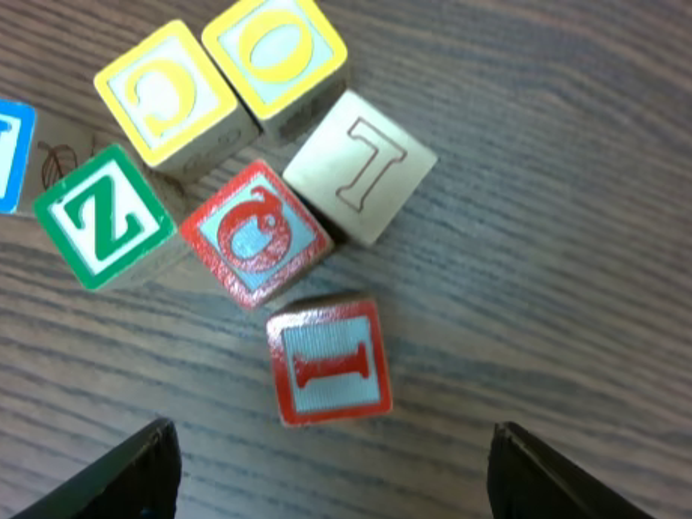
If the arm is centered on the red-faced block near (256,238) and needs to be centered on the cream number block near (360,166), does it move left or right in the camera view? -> right
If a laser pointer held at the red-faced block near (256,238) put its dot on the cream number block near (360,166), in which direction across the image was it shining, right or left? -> right
